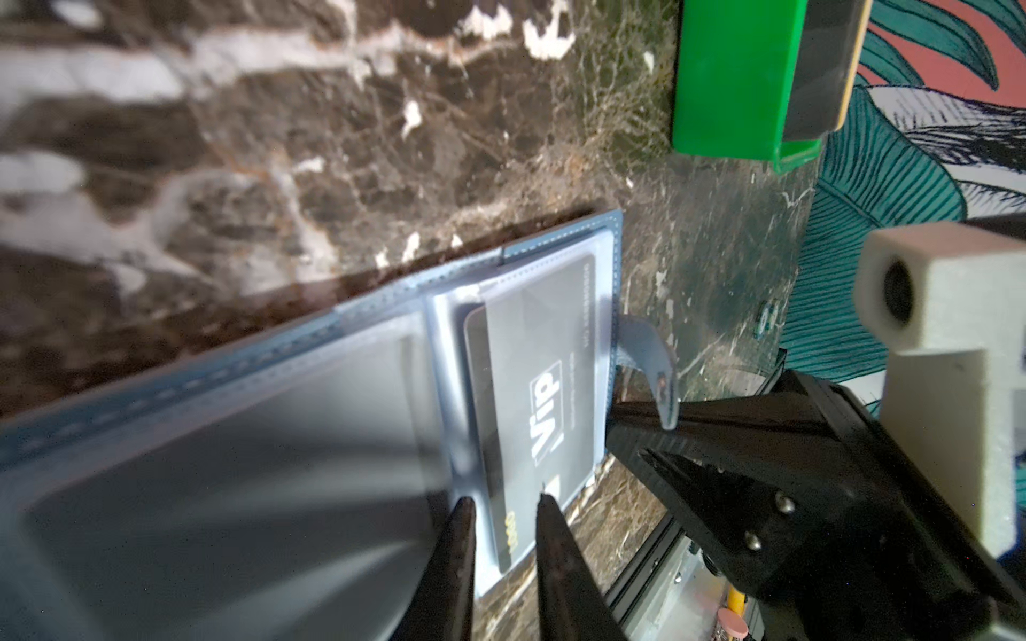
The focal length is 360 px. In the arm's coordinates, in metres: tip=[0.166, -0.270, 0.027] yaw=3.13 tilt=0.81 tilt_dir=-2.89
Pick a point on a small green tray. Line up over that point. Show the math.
Small green tray: pixel (739, 36)
Going straight down, the gripper lands at: (482, 503)
Offset right in the picture ≈ 0.102 m
Offset up in the picture ≈ 0.124 m
Picture right, in the arm's axes = (cos(yaw), sin(yaw)) = (cos(3.13), sin(3.13)) = (-1.000, 0.012)
Picture up, in the arm's axes = (-sin(yaw), cos(yaw)) = (-0.012, -1.000)
Move = offset right * picture right + offset up * picture up = 0.102 * (-1.000, 0.012) + 0.124 * (-0.012, -1.000) = (-0.103, -0.123) m
Goal = tip + move = (0.166, -0.270) + (-0.103, -0.123) = (0.063, -0.393) m
Distance to move = sqrt((-0.103)^2 + (-0.123)^2) = 0.160 m
Already lined up (within 0.02 m)? 0.160 >= 0.02, so no
